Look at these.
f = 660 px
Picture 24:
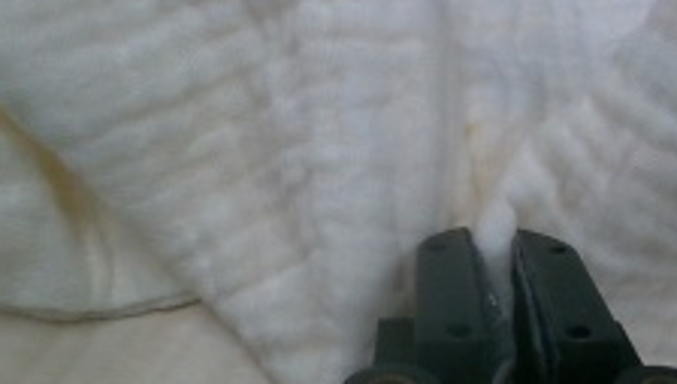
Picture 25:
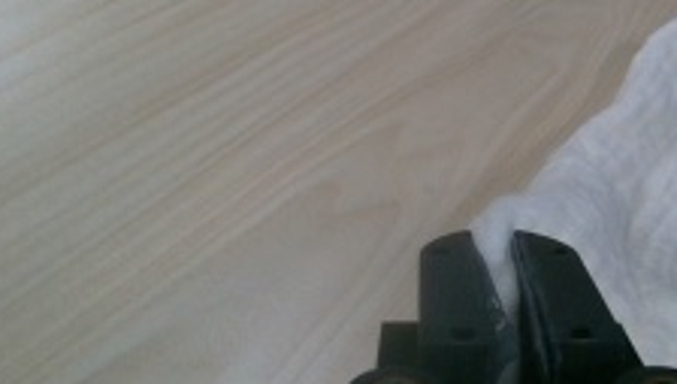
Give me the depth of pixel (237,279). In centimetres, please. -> 20.2
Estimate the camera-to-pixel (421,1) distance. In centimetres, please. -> 29.9
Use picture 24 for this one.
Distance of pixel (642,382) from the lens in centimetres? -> 6.6
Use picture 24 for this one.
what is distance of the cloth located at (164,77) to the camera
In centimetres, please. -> 10.5
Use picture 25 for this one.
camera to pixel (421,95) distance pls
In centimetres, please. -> 26.2
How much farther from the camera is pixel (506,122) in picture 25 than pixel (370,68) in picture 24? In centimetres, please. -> 14.9
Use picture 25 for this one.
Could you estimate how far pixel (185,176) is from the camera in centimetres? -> 22.2
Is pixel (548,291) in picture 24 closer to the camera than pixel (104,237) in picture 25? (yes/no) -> yes
